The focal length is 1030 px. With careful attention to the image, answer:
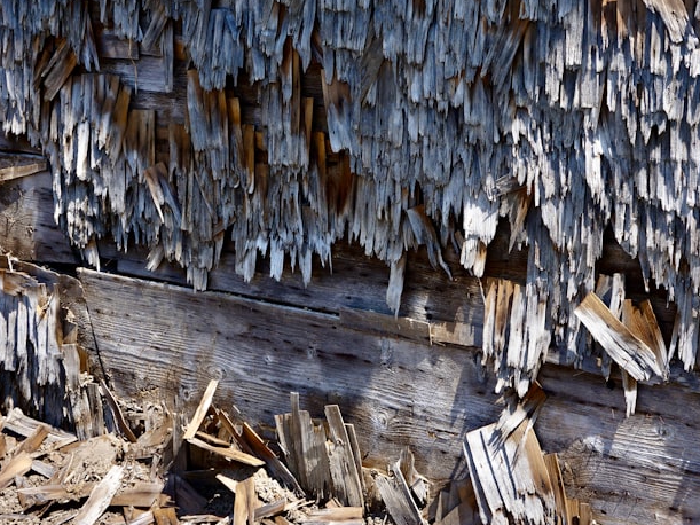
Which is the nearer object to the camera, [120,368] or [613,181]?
[613,181]

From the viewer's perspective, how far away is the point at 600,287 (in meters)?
3.00

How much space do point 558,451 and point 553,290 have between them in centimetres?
51

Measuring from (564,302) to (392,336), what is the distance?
0.60 m

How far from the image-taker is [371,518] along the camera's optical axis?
3.44m

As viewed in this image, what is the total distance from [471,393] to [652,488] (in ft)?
2.01

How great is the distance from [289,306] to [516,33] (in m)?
1.21

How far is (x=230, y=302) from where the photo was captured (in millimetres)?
3598

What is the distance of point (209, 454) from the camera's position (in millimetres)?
3585

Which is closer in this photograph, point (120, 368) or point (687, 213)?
point (687, 213)

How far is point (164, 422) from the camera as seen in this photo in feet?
12.4

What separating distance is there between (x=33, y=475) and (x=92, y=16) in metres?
1.66

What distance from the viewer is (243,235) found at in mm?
3511

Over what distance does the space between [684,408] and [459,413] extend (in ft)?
2.29

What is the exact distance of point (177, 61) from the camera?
3.52 meters

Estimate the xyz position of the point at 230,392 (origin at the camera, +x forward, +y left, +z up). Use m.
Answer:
(3.65, 0.42, -0.46)

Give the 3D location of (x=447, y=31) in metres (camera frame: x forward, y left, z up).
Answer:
(2.99, -0.29, 0.68)

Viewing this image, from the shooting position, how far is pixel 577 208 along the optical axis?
2954 millimetres

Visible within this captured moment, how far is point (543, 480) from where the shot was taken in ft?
10.3

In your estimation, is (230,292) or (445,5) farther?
(230,292)

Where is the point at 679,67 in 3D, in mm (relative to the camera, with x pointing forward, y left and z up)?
(2717, -880, 521)
